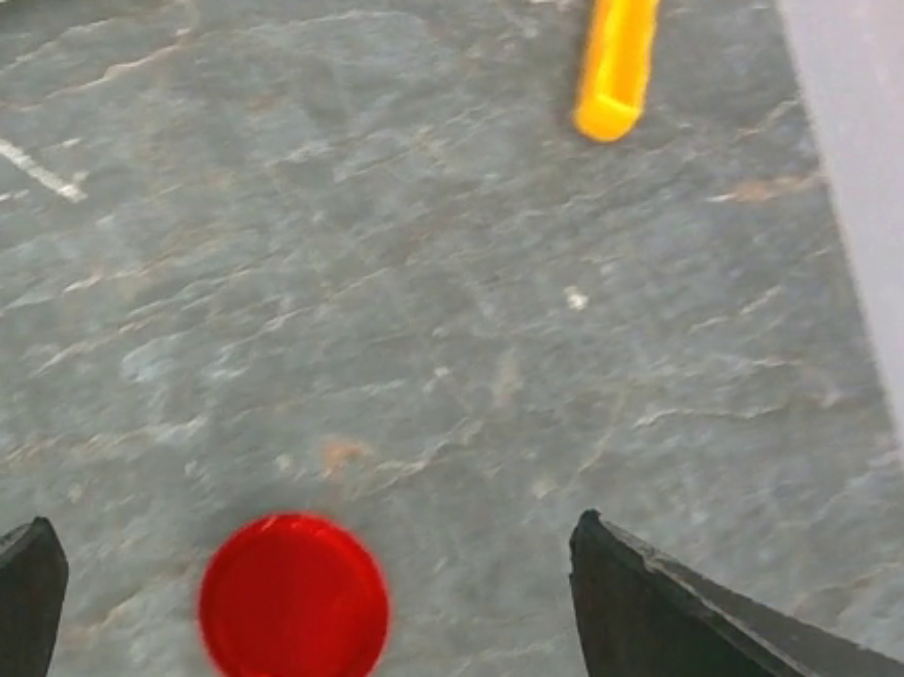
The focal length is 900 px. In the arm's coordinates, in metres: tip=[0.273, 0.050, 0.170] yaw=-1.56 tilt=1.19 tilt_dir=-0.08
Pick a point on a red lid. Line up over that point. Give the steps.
Red lid: at (294, 601)
Where the gripper would land: (209, 623)
Error right in the picture ~ 0.028 m
Error up in the picture ~ 0.008 m
Picture right, in the arm's axes = (cos(yaw), sin(yaw)) = (cos(-1.56), sin(-1.56)) = (0.011, -1.000)
Picture up, in the arm's axes = (-sin(yaw), cos(yaw)) = (1.000, 0.011)
Move = error right * picture right + error up * picture up = 0.028 * (0.011, -1.000) + 0.008 * (1.000, 0.011) = (0.008, -0.028) m
Goal = tip + move = (0.273, 0.050) + (0.008, -0.028) = (0.281, 0.022) m
Distance to move = sqrt(0.008**2 + (-0.028)**2) = 0.029 m
Lined up before the move (within 0.02 m)? 0.029 >= 0.02, so no
